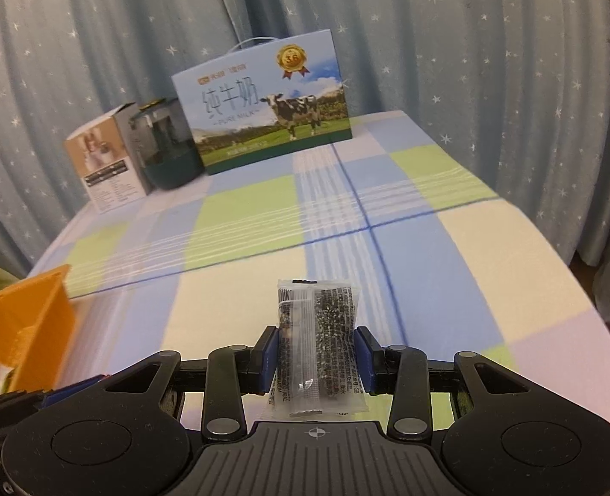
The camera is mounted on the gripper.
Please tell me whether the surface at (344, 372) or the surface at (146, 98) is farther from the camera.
the surface at (146, 98)

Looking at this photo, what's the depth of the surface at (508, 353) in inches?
8 inches

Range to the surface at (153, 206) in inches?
21 inches

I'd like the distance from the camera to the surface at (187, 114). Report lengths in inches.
20 inches

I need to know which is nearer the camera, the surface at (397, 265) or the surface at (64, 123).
the surface at (397, 265)

